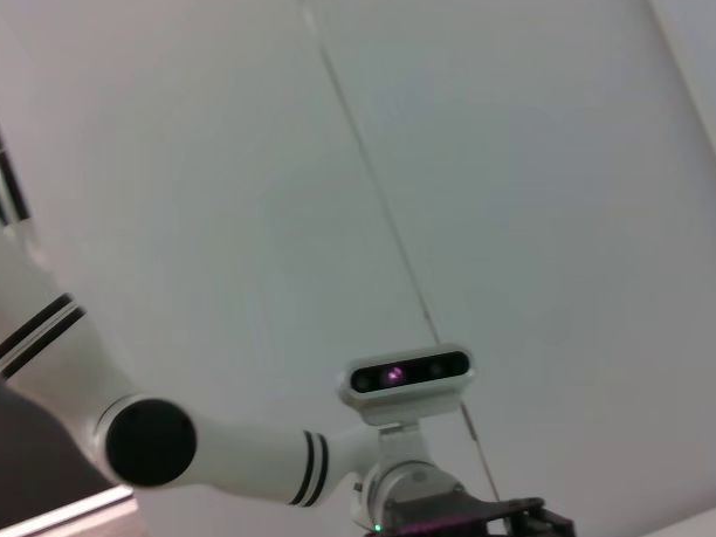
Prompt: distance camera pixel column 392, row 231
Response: 32.7 inches.

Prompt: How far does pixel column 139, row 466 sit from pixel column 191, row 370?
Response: 14.8 inches.

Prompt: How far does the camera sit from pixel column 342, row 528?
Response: 33.0 inches.

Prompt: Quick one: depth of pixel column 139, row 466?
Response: 17.6 inches.

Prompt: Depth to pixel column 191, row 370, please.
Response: 32.2 inches.

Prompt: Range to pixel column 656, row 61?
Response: 32.7 inches.

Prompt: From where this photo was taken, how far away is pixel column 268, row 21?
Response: 32.6 inches.

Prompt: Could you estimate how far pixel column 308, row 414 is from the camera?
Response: 32.9 inches.

